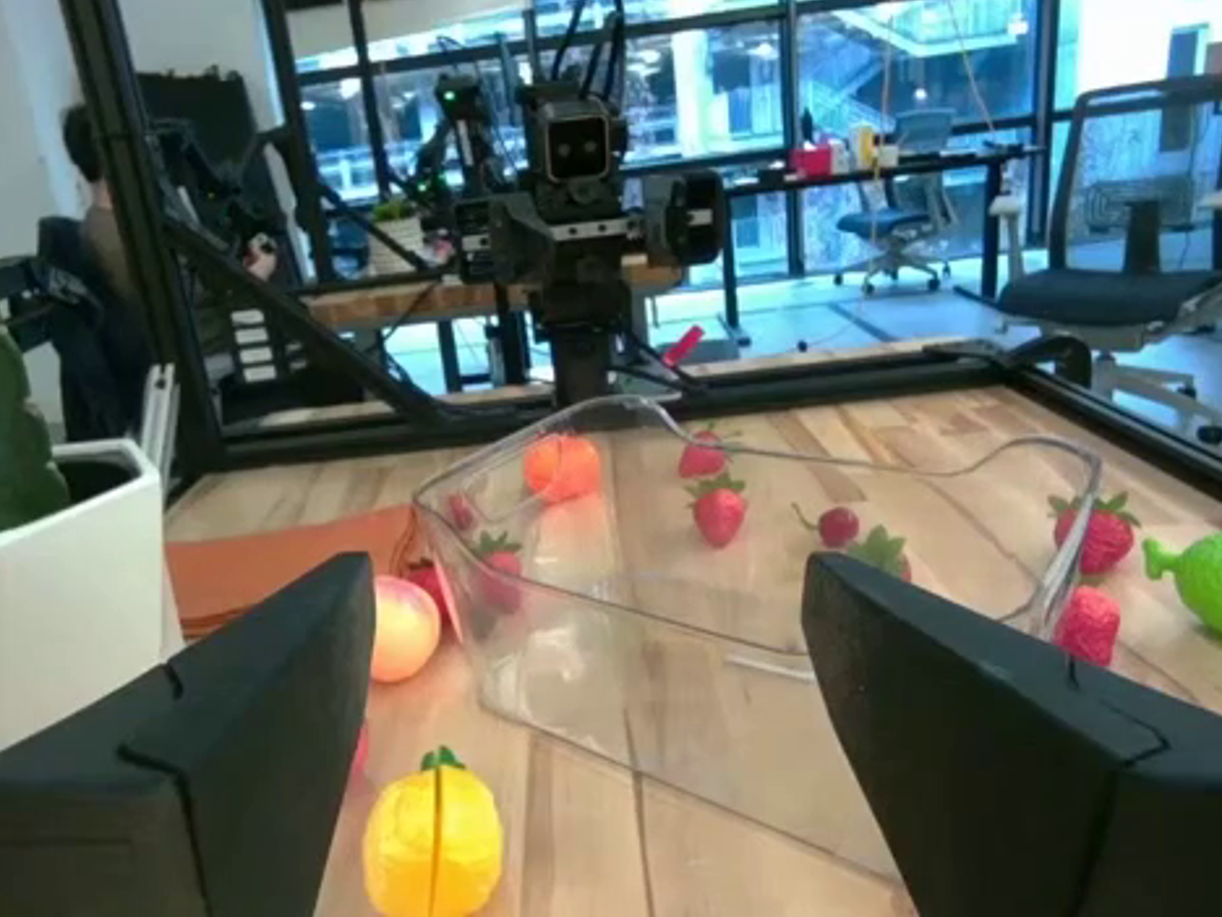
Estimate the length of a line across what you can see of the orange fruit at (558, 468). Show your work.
True size ≈ 4.5 cm
Edges: (526, 468), (599, 468)
Apparent size = 599 - 526 = 73 px
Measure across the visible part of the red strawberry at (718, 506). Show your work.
True size ≈ 3.9 cm
Edges: (714, 478), (725, 545)
Apparent size = √((725 - 714)² + (545 - 478)²) = 68 px
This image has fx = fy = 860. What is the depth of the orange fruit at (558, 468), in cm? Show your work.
Depth = focal length × true size / apparent size = 860 × 4.5 / 73 = 53.0 cm
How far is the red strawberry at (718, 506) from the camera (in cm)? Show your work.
Depth = focal length × true size / apparent size = 860 × 3.9 / 68 = 49.3 cm
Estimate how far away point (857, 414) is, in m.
0.72
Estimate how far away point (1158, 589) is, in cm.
42.1
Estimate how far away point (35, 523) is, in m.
0.32
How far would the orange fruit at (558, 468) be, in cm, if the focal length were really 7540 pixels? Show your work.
Depth = focal length × true size / apparent size = 7540 × 4.5 / 73 = 464.8 cm
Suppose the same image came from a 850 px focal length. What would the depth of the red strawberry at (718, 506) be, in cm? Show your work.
Depth = focal length × true size / apparent size = 850 × 3.9 / 68 = 48.8 cm
